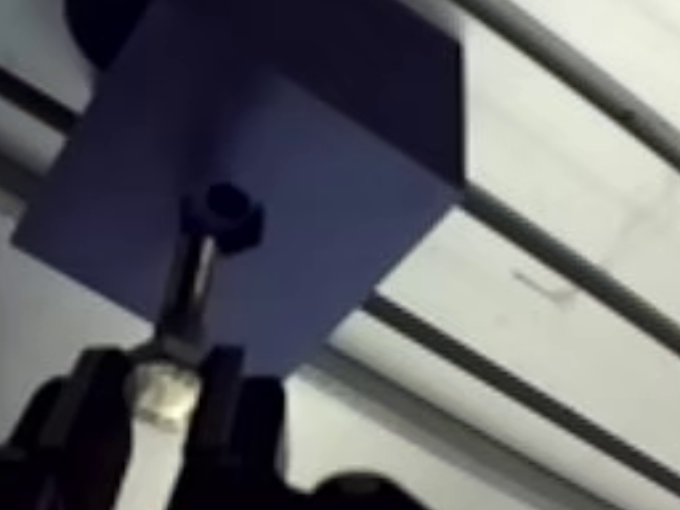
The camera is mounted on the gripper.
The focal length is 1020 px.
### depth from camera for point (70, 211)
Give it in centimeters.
21.9 centimeters

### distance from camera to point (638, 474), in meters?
0.357 meters

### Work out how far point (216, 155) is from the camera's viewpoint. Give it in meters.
0.208 meters

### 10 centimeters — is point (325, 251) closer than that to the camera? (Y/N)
N

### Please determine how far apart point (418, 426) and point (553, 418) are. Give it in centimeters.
4.8 centimeters

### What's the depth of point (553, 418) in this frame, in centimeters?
34.6 centimeters

